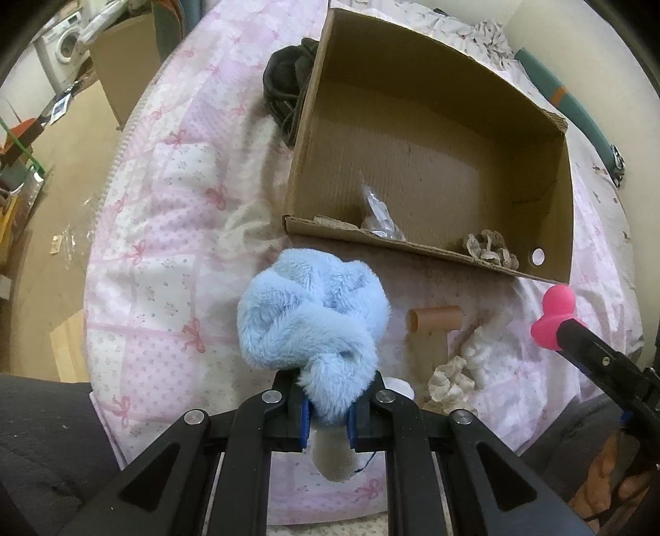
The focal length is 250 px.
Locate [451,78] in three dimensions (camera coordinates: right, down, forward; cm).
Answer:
(11.8, -19.3, 16.3)

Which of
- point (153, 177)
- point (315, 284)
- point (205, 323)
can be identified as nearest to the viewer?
point (315, 284)

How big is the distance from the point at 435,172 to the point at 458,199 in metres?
0.04

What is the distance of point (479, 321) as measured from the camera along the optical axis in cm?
21.9

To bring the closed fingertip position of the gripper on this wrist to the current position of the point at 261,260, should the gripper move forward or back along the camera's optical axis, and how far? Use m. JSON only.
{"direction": "forward", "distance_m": 0.055}

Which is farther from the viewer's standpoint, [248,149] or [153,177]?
[248,149]

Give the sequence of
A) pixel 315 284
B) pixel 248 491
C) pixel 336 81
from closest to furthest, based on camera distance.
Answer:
pixel 248 491 < pixel 315 284 < pixel 336 81

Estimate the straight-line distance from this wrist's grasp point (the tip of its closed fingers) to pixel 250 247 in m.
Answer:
0.10

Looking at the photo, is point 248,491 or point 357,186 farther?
point 357,186

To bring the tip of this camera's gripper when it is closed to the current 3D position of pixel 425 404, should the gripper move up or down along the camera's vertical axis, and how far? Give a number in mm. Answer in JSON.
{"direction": "down", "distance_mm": 68}

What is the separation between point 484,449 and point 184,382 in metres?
0.17

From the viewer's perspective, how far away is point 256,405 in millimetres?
72

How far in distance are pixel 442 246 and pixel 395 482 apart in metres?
0.23

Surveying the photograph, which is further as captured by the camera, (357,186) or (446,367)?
(357,186)

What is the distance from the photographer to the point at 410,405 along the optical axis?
0.233 feet

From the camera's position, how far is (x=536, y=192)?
0.22 meters

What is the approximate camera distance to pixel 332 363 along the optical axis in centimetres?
8.1

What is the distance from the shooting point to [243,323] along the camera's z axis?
95 mm

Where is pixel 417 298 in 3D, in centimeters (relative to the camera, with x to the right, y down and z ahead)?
(7.9, 1.5, 21.2)

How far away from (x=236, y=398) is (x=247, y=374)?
1.9 centimetres

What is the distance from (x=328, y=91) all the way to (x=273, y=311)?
240 mm

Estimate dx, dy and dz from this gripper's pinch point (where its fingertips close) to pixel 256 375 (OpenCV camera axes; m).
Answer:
(-0.048, 0.030, 0.030)

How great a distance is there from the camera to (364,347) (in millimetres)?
85

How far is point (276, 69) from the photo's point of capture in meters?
0.21

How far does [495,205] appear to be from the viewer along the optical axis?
253 millimetres

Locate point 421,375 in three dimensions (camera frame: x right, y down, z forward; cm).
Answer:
(8.0, 8.1, 19.5)

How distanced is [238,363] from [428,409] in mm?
153
